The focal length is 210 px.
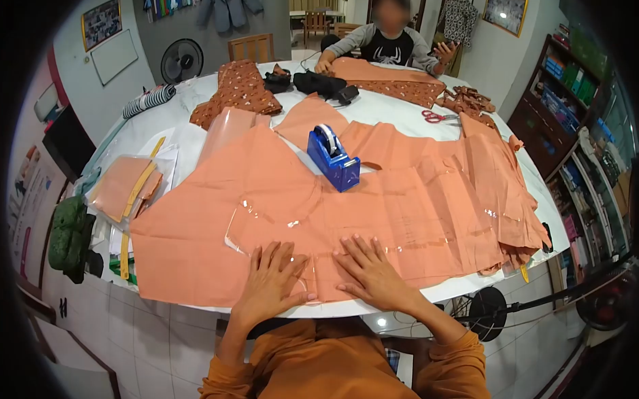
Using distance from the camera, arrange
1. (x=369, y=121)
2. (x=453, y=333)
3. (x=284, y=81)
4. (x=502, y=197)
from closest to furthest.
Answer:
(x=453, y=333), (x=502, y=197), (x=369, y=121), (x=284, y=81)

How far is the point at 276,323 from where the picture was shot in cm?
48.3

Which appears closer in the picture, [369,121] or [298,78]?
[369,121]

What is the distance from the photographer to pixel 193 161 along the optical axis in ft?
1.712

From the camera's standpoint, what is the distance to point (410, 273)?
36.7cm

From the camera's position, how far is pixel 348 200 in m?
0.475

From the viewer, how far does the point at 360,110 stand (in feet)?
2.217

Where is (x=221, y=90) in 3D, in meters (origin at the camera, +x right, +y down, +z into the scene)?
(-0.435, -0.482, 0.758)

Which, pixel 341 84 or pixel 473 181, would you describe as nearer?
pixel 473 181

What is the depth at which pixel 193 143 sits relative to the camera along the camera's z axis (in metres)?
0.561

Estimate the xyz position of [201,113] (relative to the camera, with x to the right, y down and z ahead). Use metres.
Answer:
(-0.488, -0.356, 0.712)

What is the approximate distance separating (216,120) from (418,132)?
0.673 meters

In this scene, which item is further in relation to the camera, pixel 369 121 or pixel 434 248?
pixel 369 121

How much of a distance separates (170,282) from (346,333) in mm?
446

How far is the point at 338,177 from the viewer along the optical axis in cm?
47.2

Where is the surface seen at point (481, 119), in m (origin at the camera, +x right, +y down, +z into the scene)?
(0.724, -0.370, 0.681)

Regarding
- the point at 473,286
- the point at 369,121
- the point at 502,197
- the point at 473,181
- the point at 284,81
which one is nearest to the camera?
the point at 473,286

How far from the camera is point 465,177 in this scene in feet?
1.541

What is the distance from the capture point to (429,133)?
0.625 meters

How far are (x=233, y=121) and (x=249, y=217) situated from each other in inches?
13.60

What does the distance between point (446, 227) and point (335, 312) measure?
317 millimetres

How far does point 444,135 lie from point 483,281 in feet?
1.660

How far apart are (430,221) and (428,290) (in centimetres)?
16.4
